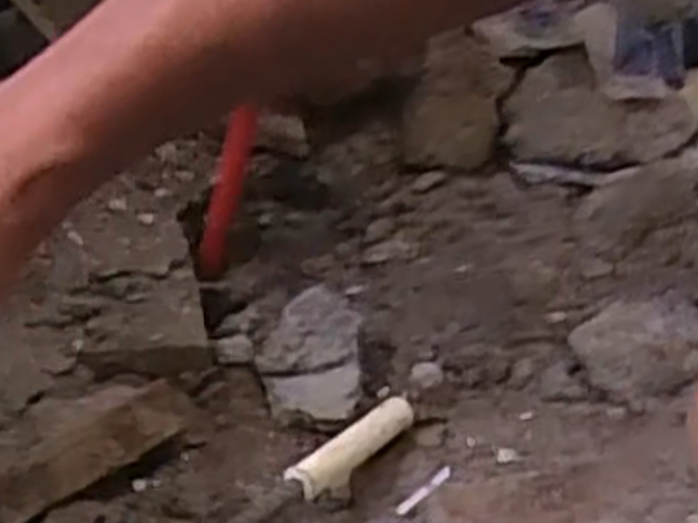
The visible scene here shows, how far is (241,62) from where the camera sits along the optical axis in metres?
0.376

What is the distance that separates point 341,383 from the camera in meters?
0.915

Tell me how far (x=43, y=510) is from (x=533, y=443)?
367 mm

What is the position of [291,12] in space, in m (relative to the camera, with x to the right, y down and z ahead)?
(-0.019, -0.076, 0.367)

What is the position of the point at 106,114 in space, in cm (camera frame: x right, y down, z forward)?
(-7.5, -4.6, 36.1)

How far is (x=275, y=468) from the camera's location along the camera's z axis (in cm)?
90.6

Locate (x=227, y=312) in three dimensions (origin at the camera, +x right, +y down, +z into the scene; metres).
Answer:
(-0.103, 0.043, 1.003)

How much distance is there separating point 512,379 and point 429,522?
0.464 ft

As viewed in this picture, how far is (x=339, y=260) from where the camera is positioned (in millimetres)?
1051

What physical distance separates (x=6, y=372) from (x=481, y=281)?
39.5 cm

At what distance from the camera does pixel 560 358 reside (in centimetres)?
95.5

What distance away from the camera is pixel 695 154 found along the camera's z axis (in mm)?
1052

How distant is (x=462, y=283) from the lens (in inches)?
39.68

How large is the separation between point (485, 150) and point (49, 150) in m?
0.765

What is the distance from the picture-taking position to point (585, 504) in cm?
87.6

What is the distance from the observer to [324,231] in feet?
3.617
